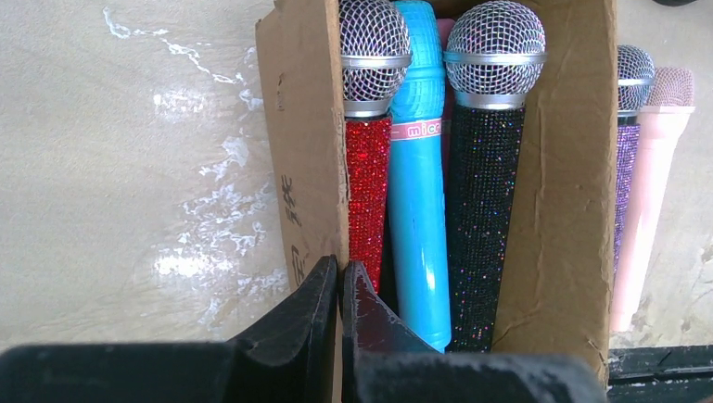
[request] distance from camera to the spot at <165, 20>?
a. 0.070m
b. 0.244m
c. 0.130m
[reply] b. 0.244m
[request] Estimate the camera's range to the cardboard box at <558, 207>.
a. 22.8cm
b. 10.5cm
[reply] a. 22.8cm
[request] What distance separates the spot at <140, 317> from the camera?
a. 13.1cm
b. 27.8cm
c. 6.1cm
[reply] b. 27.8cm
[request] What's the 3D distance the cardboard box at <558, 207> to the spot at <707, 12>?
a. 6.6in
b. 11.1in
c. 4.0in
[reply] b. 11.1in
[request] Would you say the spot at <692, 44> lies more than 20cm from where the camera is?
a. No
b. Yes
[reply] b. Yes
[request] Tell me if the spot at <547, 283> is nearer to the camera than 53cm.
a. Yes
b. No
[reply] a. Yes
